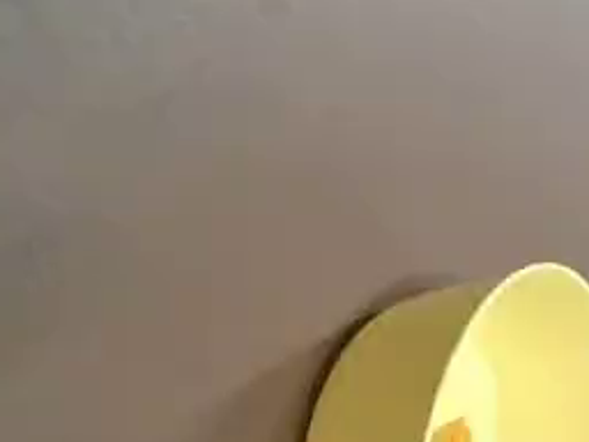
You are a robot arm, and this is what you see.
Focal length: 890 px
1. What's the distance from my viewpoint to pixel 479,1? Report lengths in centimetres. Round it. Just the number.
29
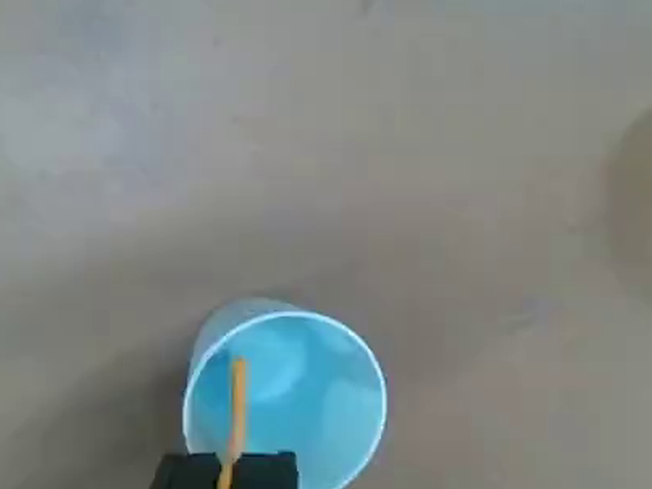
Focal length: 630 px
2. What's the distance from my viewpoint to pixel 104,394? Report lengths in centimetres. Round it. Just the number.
28
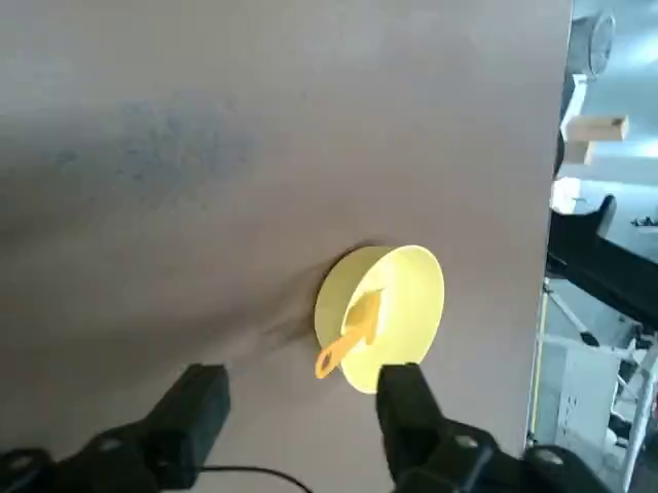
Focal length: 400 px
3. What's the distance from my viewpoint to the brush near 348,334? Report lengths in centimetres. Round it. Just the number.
27
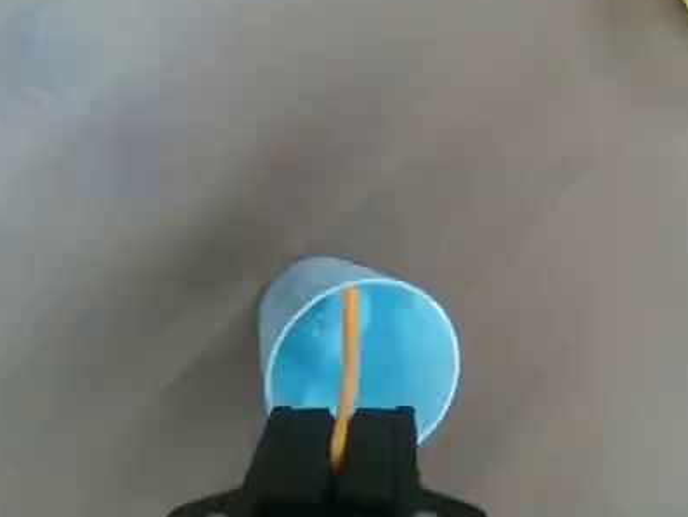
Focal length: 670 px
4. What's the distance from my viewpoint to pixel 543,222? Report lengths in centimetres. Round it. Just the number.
35
